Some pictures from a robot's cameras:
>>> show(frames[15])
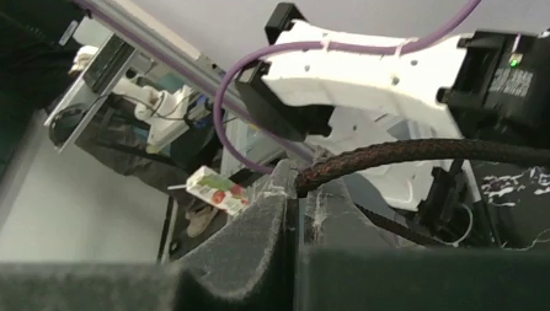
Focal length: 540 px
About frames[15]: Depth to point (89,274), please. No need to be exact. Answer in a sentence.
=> The z-distance from the camera to point (89,274) is 3 centimetres.
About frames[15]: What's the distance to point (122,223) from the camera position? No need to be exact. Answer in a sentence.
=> The depth of point (122,223) is 279 centimetres.
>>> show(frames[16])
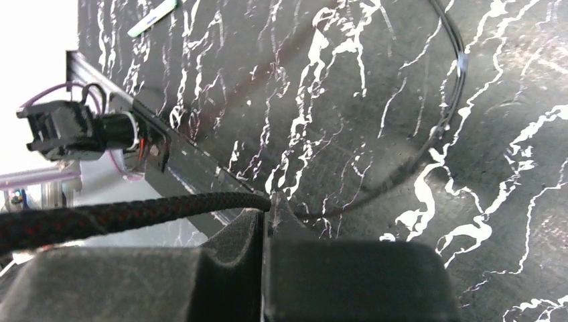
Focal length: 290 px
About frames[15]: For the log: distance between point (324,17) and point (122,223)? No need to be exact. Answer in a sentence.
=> distance from point (324,17) to point (122,223) is roughly 216 centimetres
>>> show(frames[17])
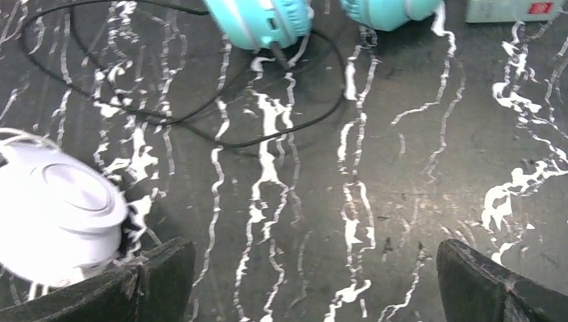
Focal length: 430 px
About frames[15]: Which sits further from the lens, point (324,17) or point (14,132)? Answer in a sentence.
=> Looking at point (14,132) and point (324,17), the one further back is point (14,132).
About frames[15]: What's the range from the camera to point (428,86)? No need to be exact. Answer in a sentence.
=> Point (428,86) appears at a camera distance of 38 centimetres.
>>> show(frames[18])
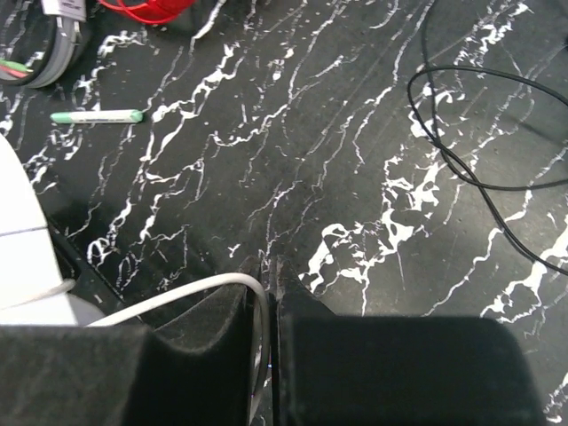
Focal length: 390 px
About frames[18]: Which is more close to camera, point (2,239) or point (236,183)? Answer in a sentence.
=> Of point (2,239) and point (236,183), nearest the camera position is point (2,239).
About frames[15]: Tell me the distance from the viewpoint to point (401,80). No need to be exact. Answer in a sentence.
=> The camera is separated from point (401,80) by 39 centimetres.
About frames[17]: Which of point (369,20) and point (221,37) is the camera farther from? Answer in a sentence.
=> Seen from the camera, of point (369,20) and point (221,37) the further one is point (221,37).
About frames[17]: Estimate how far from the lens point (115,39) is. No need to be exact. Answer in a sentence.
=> The estimated depth of point (115,39) from the camera is 36 centimetres.
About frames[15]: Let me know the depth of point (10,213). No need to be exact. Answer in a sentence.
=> The distance from the camera to point (10,213) comes out to 241 centimetres.
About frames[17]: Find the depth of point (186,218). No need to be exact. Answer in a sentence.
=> Point (186,218) appears at a camera distance of 31 centimetres.
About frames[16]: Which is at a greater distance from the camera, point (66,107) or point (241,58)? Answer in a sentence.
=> Comparing how far point (66,107) and point (241,58) are from the camera, the farther is point (66,107).
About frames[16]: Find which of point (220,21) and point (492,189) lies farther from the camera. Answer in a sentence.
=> Of point (220,21) and point (492,189), the one sitting further away is point (220,21).
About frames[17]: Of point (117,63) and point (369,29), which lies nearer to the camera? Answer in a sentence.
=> Point (117,63) and point (369,29) differ in depth, and the closer of them is point (369,29).
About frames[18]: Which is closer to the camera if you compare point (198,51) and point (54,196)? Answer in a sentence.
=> Of point (198,51) and point (54,196), nearest the camera position is point (198,51).
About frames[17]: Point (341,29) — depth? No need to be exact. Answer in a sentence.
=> Looking through the camera, point (341,29) is about 31 centimetres away.
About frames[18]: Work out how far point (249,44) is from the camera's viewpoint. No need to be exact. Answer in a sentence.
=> From where the picture was taken, point (249,44) is about 36 centimetres away.
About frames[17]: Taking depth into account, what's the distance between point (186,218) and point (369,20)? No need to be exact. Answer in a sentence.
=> Measured point to point, point (186,218) and point (369,20) are 18 centimetres apart.
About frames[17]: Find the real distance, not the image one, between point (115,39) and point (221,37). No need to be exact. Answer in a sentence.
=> The distance separating point (115,39) and point (221,37) is roughly 9 centimetres.
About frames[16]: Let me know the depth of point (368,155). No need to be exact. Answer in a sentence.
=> Point (368,155) has a depth from the camera of 27 centimetres.
